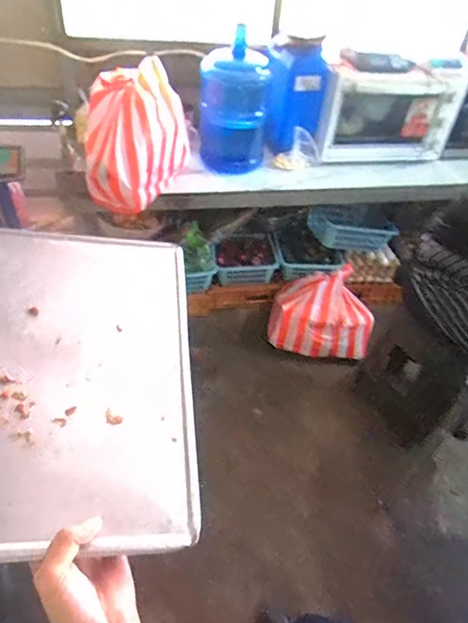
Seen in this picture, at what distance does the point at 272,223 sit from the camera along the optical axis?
2.06 metres

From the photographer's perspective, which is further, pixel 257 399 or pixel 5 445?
pixel 257 399

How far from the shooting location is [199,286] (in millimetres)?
1957

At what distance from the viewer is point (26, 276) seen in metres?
0.56

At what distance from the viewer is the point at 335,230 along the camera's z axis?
1.99 metres

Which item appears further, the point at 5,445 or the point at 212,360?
the point at 212,360

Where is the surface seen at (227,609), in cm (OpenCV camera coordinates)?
(-1.8, 82.4, 117.5)

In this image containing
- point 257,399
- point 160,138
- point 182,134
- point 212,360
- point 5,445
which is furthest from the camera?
point 212,360

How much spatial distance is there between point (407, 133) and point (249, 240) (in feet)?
2.94

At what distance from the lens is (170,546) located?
350 millimetres

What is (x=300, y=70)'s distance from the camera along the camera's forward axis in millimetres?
1586

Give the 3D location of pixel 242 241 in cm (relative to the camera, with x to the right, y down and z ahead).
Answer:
(4.8, -38.1, 230.4)

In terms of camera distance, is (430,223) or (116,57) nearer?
(116,57)

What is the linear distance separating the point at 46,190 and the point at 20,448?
2.12 metres

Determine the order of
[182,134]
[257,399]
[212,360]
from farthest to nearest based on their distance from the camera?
1. [212,360]
2. [257,399]
3. [182,134]

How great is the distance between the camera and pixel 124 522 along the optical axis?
14.22 inches

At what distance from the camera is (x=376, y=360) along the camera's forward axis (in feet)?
5.50

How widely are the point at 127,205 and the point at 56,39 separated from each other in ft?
2.50

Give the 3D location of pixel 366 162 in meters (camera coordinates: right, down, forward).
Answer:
(0.650, -0.735, 2.089)

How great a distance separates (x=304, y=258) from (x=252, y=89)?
2.640ft

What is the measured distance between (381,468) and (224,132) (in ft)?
4.54

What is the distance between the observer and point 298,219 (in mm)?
2033

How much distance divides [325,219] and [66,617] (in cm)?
190.3
